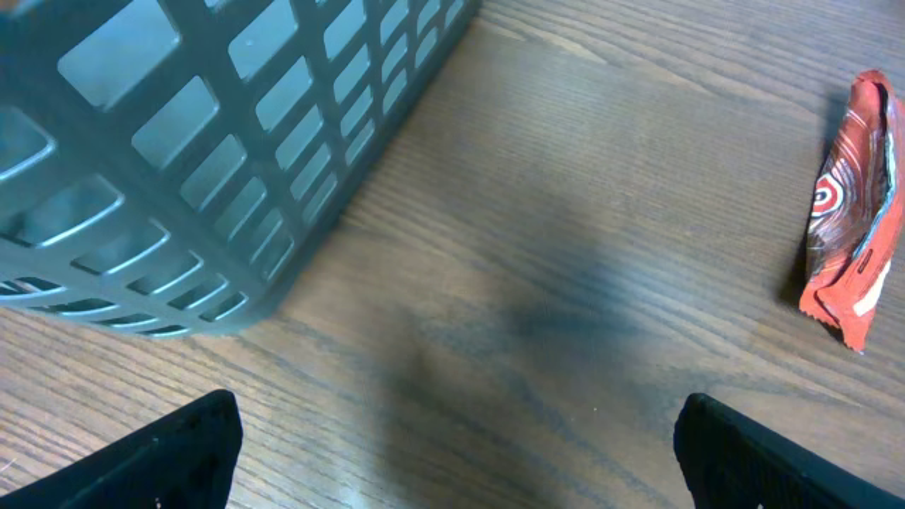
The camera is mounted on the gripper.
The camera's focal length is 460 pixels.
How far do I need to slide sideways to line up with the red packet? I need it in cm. 21.4 centimeters to the right
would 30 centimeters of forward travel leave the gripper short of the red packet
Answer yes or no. no
